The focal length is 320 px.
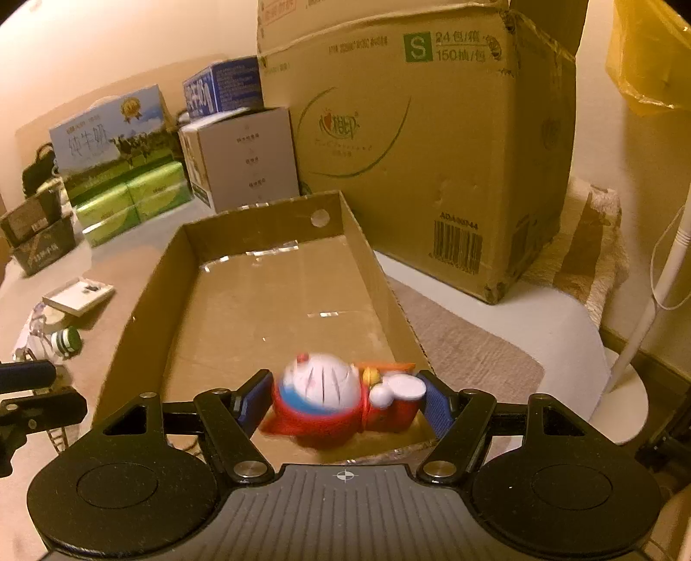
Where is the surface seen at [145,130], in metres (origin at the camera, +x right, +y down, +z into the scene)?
(-0.443, -0.375, 0.548)

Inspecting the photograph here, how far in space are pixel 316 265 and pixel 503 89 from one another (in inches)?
10.81

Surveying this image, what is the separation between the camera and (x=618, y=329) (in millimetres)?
697

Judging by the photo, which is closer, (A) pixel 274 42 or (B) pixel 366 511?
(B) pixel 366 511

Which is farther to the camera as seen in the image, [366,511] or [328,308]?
[328,308]

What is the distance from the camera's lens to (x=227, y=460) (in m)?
0.059

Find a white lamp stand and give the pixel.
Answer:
[622,389]

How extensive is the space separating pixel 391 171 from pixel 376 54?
0.409ft

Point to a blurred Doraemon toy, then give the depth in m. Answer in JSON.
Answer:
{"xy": [337, 399], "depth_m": 0.111}

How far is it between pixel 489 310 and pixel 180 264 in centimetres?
34.4

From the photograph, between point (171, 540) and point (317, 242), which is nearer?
point (171, 540)

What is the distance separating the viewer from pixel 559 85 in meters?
0.232

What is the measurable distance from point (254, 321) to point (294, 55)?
0.334 metres

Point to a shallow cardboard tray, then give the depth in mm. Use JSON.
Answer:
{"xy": [155, 278], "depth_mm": 285}

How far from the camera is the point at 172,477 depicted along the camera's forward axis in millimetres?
49

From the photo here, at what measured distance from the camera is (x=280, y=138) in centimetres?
40.4

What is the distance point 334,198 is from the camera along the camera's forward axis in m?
0.397

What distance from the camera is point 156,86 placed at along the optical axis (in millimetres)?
510

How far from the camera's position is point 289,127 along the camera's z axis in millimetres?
403

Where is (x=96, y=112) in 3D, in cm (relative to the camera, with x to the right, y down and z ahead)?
(-52.9, -40.0, 45.0)

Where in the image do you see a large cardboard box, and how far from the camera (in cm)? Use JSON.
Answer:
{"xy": [423, 142], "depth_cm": 26.5}
